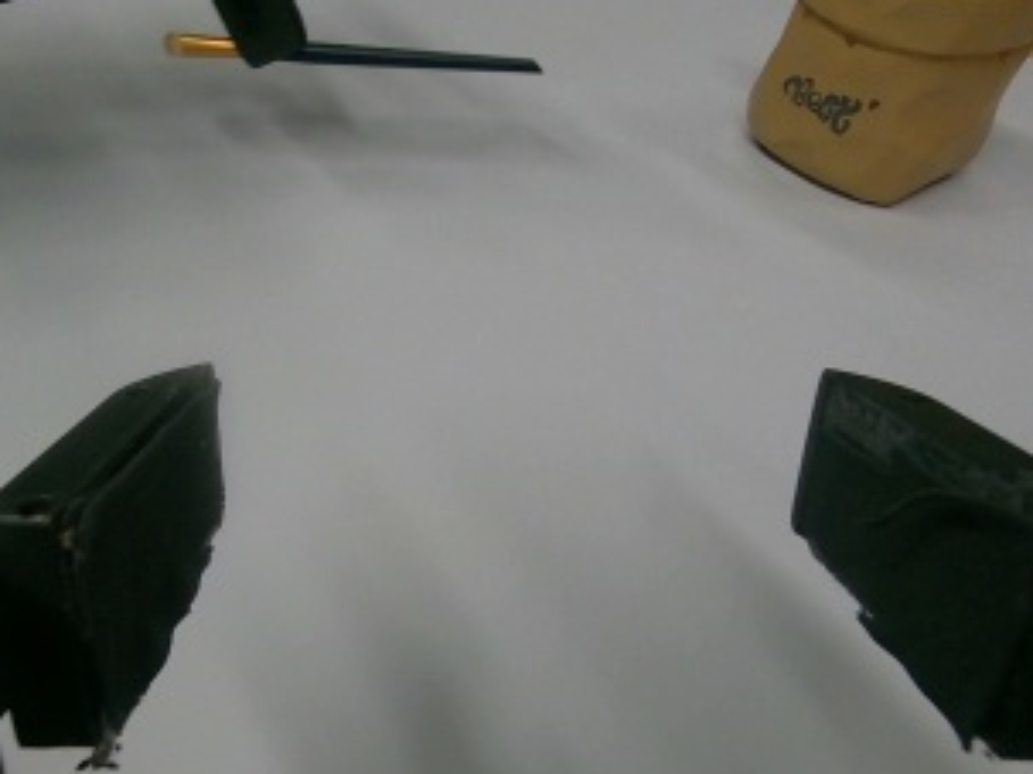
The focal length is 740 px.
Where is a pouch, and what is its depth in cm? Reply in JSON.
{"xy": [911, 83], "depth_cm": 24.8}
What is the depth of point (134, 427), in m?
0.076
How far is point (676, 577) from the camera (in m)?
0.181
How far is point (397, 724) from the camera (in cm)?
16.2
